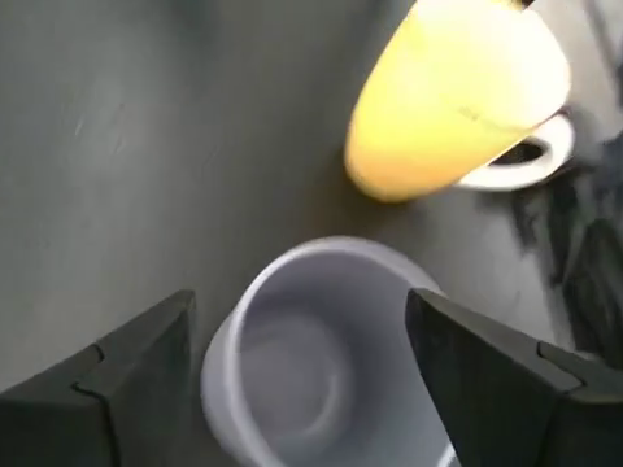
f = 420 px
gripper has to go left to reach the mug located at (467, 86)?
No.
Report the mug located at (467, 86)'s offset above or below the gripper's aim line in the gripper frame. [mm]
The gripper should go 55 mm up.
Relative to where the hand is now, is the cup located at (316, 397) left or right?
Going by the photo, right.
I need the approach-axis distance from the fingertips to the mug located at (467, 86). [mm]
101 mm forward.
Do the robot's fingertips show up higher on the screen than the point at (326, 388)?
Yes.
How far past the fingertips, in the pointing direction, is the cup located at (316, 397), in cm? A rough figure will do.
About 8 cm, forward only.
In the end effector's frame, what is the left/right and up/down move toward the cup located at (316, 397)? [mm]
Move 15 mm right and 93 mm down.
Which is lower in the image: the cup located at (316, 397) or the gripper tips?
In the image, the cup located at (316, 397) appears lower than the gripper tips.
